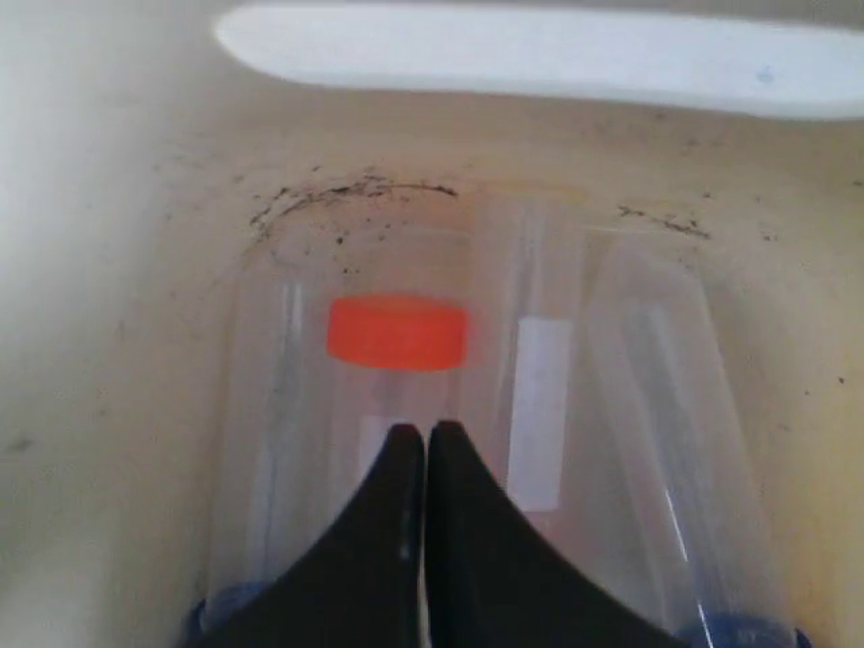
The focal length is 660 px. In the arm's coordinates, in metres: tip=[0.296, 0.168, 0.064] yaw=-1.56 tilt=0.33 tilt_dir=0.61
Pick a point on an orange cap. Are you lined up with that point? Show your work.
Orange cap: pixel (400, 332)
Where the gripper would land: (466, 397)
Error right in the picture: about -0.013 m
Error up in the picture: about 0.020 m
Picture right, in the arm's axes = (cos(yaw), sin(yaw)) = (cos(-1.56), sin(-1.56)) = (0.011, -1.000)
Picture up, in the arm's axes = (-sin(yaw), cos(yaw)) = (1.000, 0.011)
Move = error right * picture right + error up * picture up = -0.013 * (0.011, -1.000) + 0.020 * (1.000, 0.011) = (0.020, 0.013) m
Goal = tip + move = (0.296, 0.168) + (0.020, 0.013) = (0.316, 0.181) m
Length of the move = sqrt(0.020^2 + 0.013^2) = 0.024 m
Lined up (within 0.02 m)? 0.024 >= 0.02, so no
